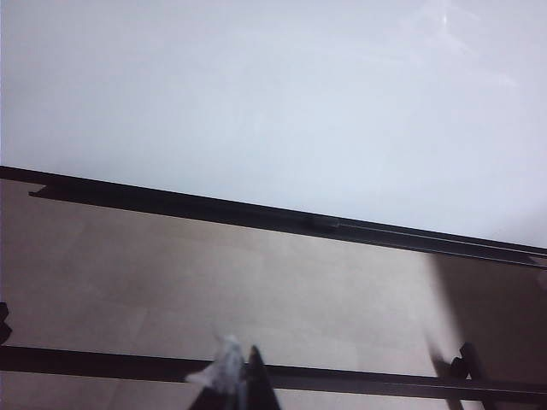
estimated depth of the point at (x=266, y=284):
1331 millimeters
range the point at (x=49, y=120) to the point at (x=233, y=67):
202 millimeters
distance from camera to the point at (x=233, y=67):
370 millimeters
measured depth of the point at (x=437, y=231):
492 millimeters
farther item, the point at (x=112, y=76) vs the point at (x=298, y=341):
the point at (x=298, y=341)
range to the point at (x=423, y=157):
429 millimeters
